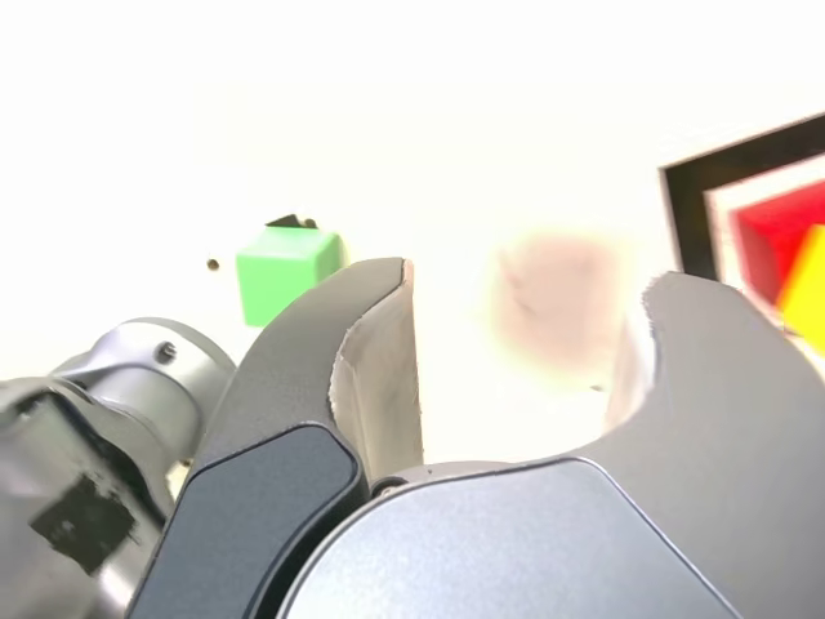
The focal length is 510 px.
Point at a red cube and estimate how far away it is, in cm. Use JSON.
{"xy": [780, 226], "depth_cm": 20.5}
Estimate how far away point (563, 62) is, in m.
0.213
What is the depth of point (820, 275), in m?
0.190
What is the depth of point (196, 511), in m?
0.064
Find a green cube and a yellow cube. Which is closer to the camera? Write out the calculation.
Green cube: at (290, 270), depth ≈ 23.7 cm
Yellow cube: at (806, 285), depth ≈ 19.7 cm
Compare the depths: 19.7 < 23.7
Closer to the camera: yellow cube
